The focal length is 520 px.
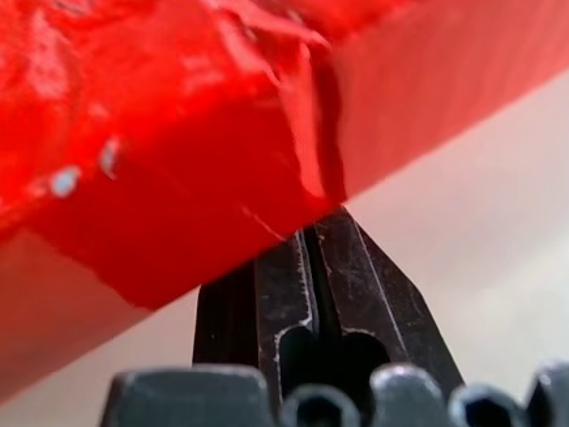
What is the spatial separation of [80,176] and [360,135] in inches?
1.51

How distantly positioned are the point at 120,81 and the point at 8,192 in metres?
0.019

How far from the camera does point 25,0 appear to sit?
66mm

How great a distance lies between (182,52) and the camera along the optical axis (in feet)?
0.202

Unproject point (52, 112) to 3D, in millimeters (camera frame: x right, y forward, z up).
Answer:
(-28, 60, 12)

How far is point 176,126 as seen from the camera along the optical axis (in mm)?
59

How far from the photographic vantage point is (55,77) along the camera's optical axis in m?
0.062

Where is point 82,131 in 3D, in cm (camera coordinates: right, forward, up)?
(-2.4, 5.9, 1.0)

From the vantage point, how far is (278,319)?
6.7 cm

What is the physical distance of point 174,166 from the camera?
0.205ft

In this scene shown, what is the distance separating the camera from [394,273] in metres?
0.076

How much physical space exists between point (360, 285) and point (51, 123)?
45 millimetres

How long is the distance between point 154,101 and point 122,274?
0.026m

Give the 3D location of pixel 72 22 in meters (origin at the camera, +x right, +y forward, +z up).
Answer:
(-0.028, 0.065, 0.025)

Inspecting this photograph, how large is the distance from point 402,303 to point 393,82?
0.030 meters

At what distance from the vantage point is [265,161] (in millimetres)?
68

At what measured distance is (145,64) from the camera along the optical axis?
6.2 centimetres
